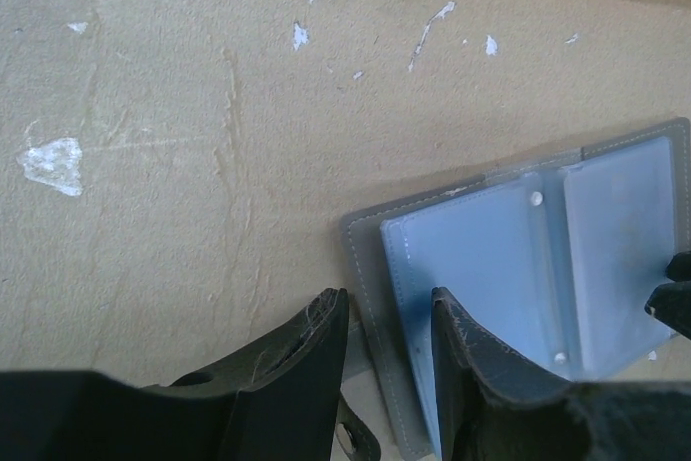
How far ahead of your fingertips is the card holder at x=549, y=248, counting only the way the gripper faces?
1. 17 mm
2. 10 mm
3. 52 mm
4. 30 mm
4. 30 mm
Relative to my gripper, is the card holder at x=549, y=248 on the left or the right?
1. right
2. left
1. right
